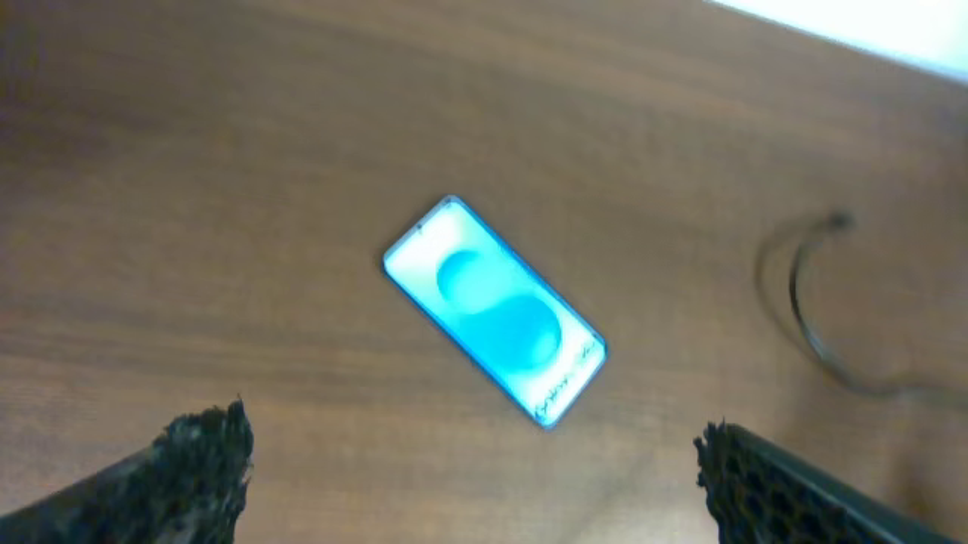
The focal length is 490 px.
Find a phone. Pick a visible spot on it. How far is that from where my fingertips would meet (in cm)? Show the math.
Where the fingertips would meet: at (480, 446), depth ≈ 9.5 cm
Phone: at (493, 312), depth ≈ 33.6 cm
Forward = object depth − fingertip depth = 33.6 − 9.5 = 24.1 cm
Right of the fingertips ≈ 0.7 cm
Down from the fingertips ≈ -0.7 cm
Straight-line distance = √(forward² + right² + down²) = √(24.1² + 0.7² + (-0.7)²) = 24.1 cm
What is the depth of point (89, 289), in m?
0.284
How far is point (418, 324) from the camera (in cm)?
32.9
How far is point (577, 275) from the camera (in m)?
0.370
